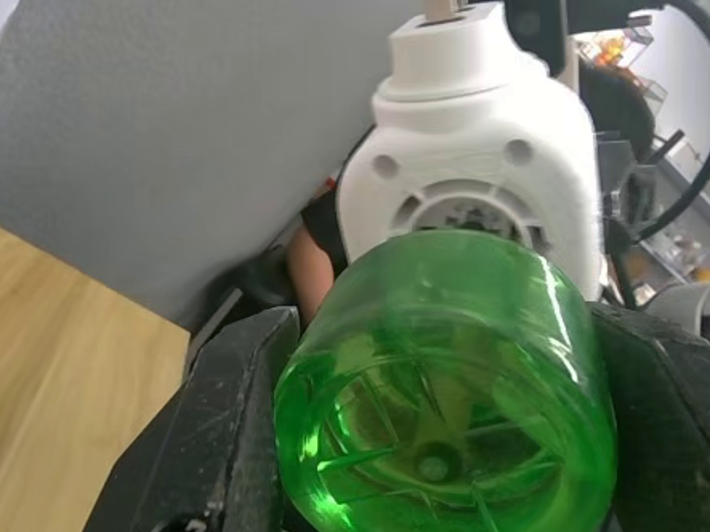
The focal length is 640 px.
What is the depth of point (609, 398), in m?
0.081
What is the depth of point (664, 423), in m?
0.069
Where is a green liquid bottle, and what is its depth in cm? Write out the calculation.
Pixel: (444, 420)
Edges: (276, 407), (609, 407)
Size in pixels = 609 - 276 = 333 px
Real size ≈ 4.1 cm
Distance = focal length · real size / size in pixels = 640 · 4.1 / 333 = 7.9 cm
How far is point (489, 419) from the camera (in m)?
0.079
